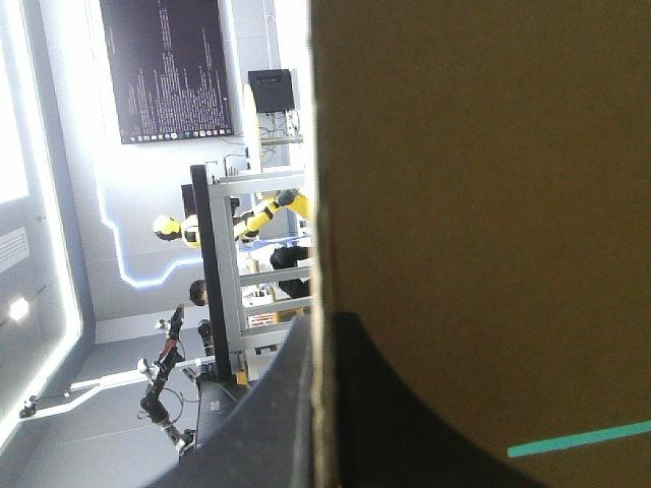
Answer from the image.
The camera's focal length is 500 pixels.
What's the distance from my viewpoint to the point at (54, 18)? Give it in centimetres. The depth is 456.1 centimetres.
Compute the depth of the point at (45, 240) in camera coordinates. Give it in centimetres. 444.2 centimetres, roughly.
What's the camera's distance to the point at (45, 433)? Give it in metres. 3.663 metres from the camera.
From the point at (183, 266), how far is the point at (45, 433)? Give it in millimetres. Close to 1957 millimetres.
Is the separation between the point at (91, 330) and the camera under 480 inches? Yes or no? Yes.
